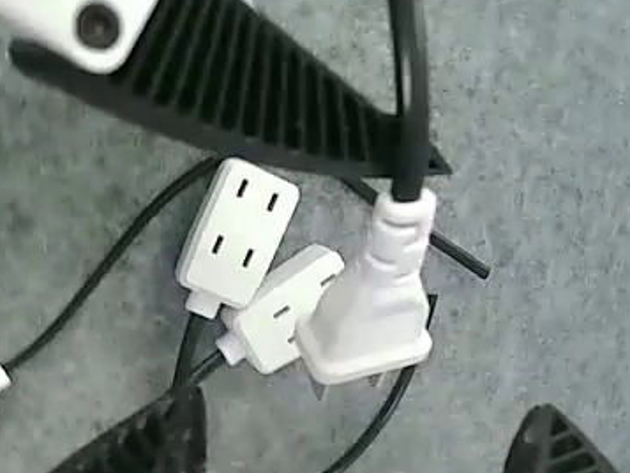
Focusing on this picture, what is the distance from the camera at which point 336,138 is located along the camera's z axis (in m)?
0.121

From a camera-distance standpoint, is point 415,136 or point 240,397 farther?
point 240,397

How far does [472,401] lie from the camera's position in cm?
36.5

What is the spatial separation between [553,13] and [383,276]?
10.21 inches

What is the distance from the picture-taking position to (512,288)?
367 mm

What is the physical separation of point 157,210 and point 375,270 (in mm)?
163

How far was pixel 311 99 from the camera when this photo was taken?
0.119m

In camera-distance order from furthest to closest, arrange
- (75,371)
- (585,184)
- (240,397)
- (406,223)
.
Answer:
(585,184)
(240,397)
(75,371)
(406,223)

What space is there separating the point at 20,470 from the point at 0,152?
0.112m

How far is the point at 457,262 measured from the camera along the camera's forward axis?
0.350 m

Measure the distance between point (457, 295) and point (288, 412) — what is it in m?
0.092

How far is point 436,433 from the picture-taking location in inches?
14.11

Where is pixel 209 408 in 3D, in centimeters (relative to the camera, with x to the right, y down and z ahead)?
(-4.1, 6.7, 30.5)

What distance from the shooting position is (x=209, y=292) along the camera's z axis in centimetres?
28.0

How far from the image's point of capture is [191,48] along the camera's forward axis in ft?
0.350

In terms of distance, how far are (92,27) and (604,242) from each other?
336 mm

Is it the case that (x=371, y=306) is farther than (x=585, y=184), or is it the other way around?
(x=585, y=184)

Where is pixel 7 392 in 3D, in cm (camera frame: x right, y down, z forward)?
(-10.7, 5.4, 27.0)

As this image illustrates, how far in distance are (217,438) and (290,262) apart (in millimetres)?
76

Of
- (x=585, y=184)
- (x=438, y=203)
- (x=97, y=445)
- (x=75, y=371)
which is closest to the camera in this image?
(x=97, y=445)

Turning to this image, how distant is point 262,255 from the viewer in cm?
28.5

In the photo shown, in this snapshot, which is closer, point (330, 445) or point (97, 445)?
point (97, 445)

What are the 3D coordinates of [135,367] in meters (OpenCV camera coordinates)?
(-0.067, 0.049, 0.290)
